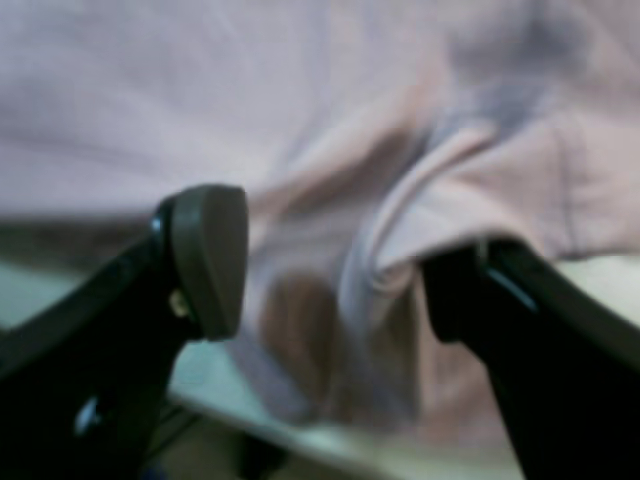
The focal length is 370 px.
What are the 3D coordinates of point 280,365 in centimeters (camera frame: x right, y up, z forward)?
(-1.5, -4.7, 13.8)

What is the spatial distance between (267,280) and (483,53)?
0.381 ft

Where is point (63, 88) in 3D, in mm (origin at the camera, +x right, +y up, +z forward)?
(-110, 65, 160)

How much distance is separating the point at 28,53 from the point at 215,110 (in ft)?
0.302

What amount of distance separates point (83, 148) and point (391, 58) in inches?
5.19

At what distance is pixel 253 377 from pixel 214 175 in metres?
0.085

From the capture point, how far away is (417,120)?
133 millimetres

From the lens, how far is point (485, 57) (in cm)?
13.2

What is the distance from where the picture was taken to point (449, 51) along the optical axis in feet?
0.440

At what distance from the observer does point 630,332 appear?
5.6 cm

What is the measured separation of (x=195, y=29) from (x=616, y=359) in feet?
0.578

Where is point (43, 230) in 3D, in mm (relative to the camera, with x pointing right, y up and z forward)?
(-118, 4, 159)

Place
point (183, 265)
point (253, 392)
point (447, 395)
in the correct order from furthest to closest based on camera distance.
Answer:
point (253, 392) → point (447, 395) → point (183, 265)

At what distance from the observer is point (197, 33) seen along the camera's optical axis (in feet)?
0.505

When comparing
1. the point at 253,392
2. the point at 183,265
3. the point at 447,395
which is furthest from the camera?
the point at 253,392

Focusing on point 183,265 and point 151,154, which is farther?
point 151,154

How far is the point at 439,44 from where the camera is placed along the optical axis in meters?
0.134

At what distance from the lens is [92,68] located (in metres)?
0.159

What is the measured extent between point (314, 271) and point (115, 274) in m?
0.073

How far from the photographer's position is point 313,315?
137 mm

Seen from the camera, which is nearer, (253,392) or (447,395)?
(447,395)

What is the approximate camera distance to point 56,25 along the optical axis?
0.166 m
